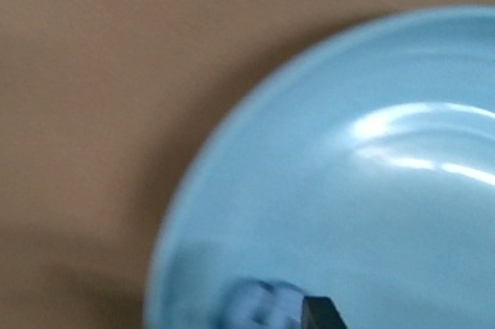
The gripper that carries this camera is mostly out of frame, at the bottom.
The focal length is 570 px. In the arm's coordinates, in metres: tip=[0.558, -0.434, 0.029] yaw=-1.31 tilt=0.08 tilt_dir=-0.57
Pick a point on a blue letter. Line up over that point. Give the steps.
Blue letter: at (262, 316)
Spot straight below the gripper: (135, 281)
Error right in the picture ≈ 0.043 m
Error up in the picture ≈ -0.010 m
Picture right, in the arm's axes = (cos(yaw), sin(yaw)) = (cos(-1.31), sin(-1.31)) = (0.258, -0.966)
Picture up, in the arm's axes = (-sin(yaw), cos(yaw)) = (0.966, 0.258)
Move = error right · picture right + error up · picture up = 0.043 · (0.258, -0.966) + (-0.010) · (0.966, 0.258) = (0.001, -0.044) m
New position = tip + move = (0.558, -0.434) + (0.001, -0.044) = (0.559, -0.478) m
Distance to move = √(0.001² + (-0.044)²) = 0.044 m
Lined up before the move (within 0.02 m)? 0.044 ≥ 0.02, so no
